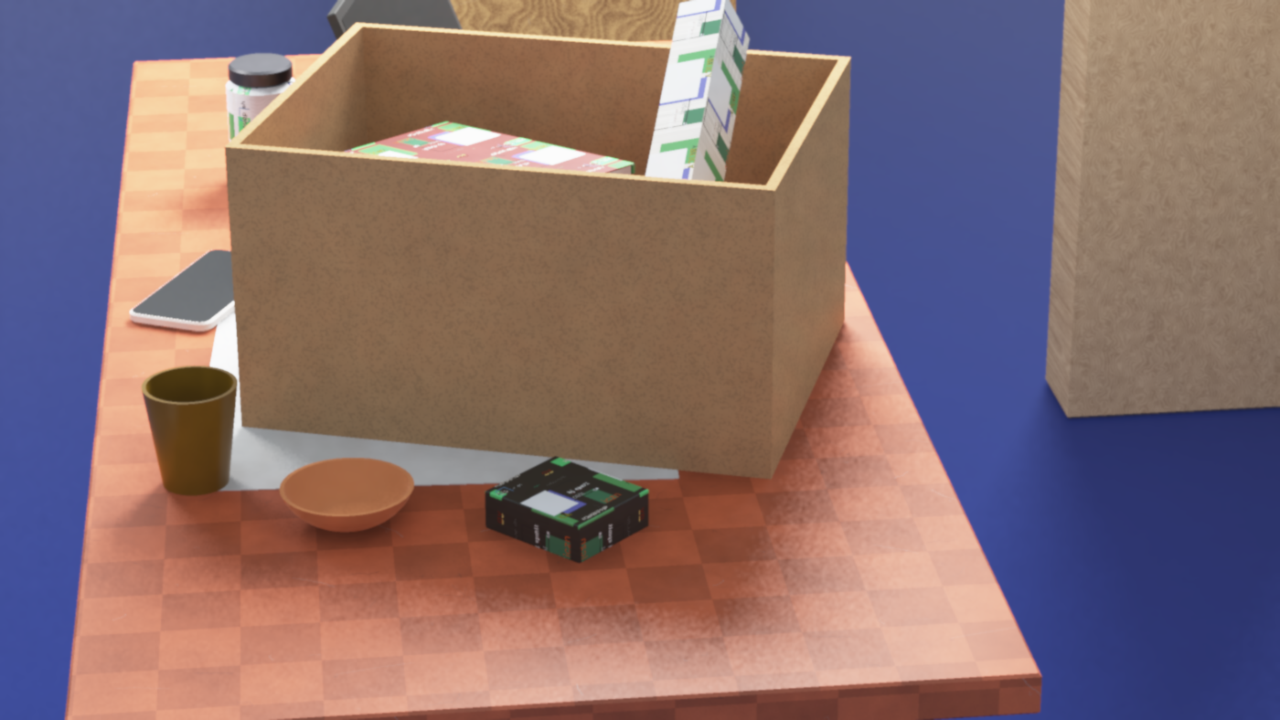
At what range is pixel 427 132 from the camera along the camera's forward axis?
2433mm

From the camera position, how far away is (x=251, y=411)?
232.8 cm

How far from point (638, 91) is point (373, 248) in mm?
319

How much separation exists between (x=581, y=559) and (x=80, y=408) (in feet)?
7.13

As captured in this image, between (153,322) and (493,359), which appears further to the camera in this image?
(153,322)

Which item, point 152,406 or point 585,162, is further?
point 585,162

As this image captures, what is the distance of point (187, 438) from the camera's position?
220.4cm

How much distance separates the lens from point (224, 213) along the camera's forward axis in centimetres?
274.3

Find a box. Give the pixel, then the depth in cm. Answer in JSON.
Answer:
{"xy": [699, 93], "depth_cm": 229.8}

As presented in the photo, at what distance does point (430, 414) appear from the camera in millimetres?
2294

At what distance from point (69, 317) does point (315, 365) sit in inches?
88.49

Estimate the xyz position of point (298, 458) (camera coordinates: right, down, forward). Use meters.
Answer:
(-0.248, 0.071, 2.285)

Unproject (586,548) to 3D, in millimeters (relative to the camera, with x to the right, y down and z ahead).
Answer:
(-36, 128, 2132)

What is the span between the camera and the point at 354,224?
2.25 meters

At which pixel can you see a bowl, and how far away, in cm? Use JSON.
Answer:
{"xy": [346, 492], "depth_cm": 222.0}

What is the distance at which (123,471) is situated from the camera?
2267mm

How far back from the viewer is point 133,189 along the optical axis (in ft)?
9.18

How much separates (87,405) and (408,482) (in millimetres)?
2081

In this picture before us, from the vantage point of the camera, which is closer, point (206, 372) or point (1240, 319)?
point (206, 372)
